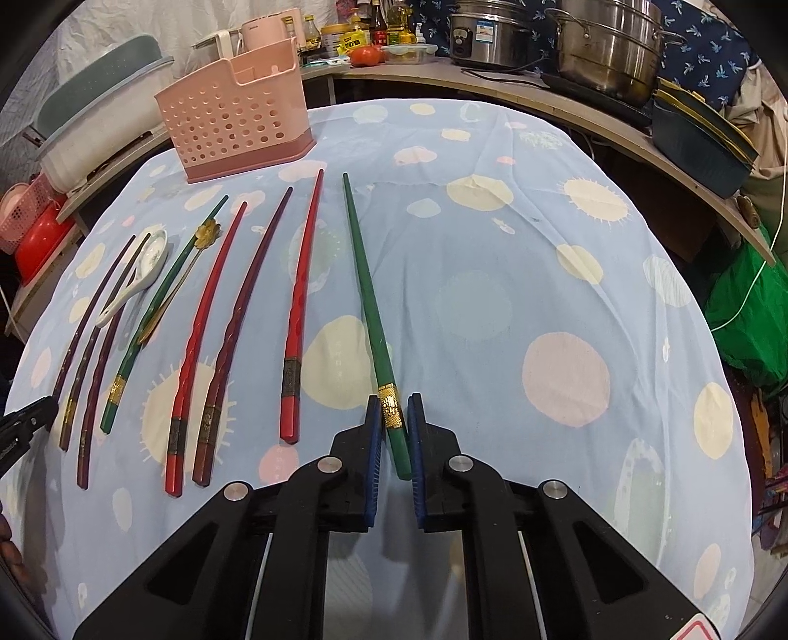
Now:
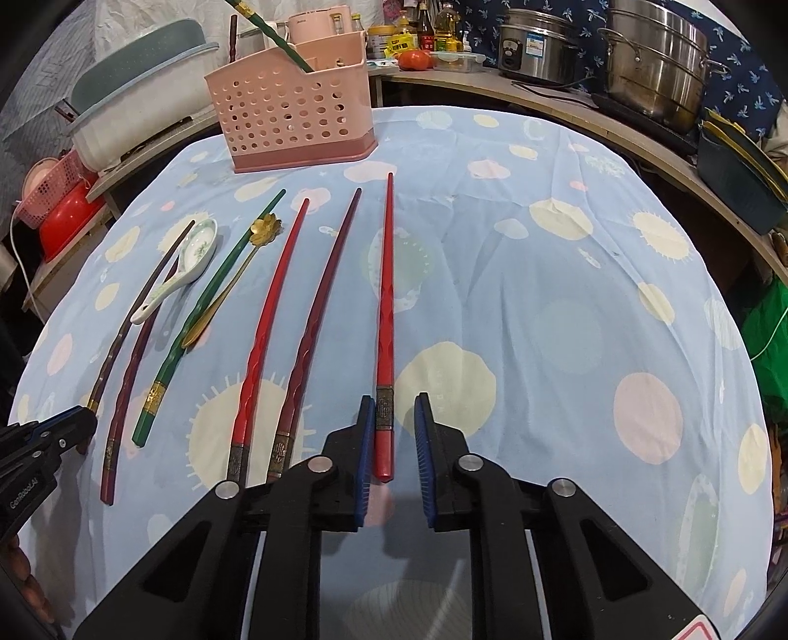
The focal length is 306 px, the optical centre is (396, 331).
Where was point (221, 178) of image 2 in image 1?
[175, 190]
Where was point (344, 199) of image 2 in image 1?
[275, 198]
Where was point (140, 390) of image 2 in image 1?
[106, 385]
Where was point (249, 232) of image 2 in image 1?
[194, 238]
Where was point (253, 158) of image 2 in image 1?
[202, 168]
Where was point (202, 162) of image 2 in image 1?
[159, 176]
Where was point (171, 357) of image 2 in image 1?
[129, 353]
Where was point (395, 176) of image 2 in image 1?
[325, 172]
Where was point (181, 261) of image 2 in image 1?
[139, 270]
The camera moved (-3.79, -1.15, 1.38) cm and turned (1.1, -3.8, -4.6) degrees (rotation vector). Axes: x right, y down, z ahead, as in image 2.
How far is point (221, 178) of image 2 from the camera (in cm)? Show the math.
Same point in image 1: (175, 190)
Lens distortion: too large to triangulate
Depth by eye ≈ 30.6 cm
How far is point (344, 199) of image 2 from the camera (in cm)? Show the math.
Same point in image 1: (275, 198)
Lens distortion: too large to triangulate
Depth by eye ≈ 23.0 cm
